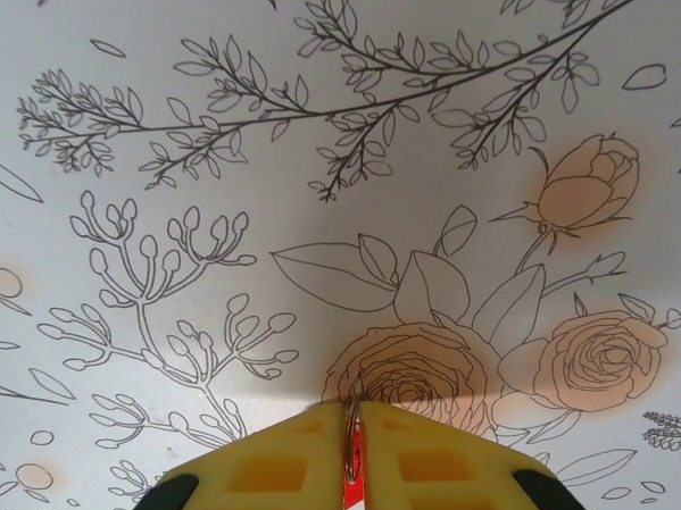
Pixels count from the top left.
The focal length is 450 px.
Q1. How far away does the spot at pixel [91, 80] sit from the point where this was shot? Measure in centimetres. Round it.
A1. approx. 8 cm

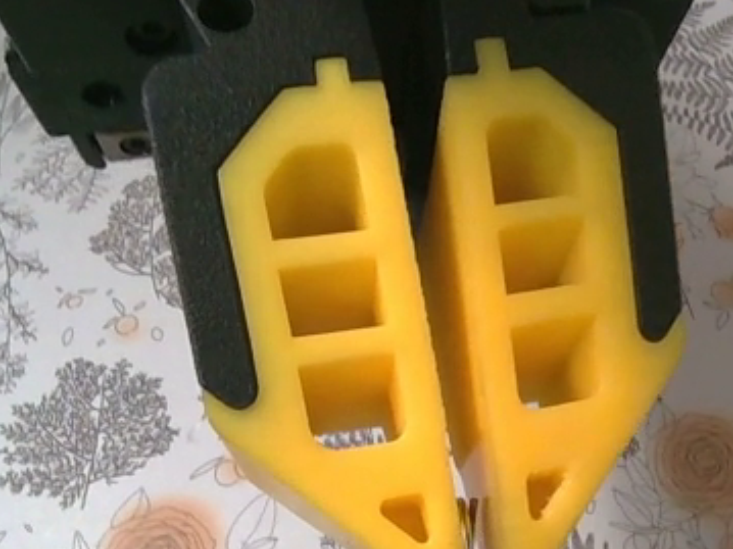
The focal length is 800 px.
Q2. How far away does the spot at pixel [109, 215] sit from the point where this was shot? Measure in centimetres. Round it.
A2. approx. 36 cm

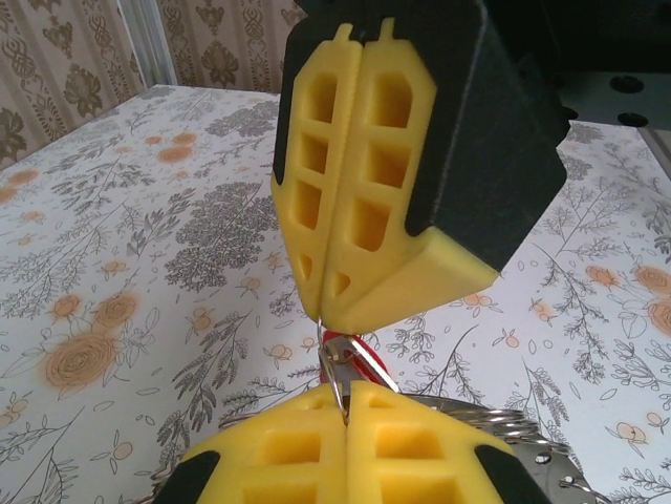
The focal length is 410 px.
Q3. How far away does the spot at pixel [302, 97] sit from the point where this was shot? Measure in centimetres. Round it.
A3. approx. 10 cm

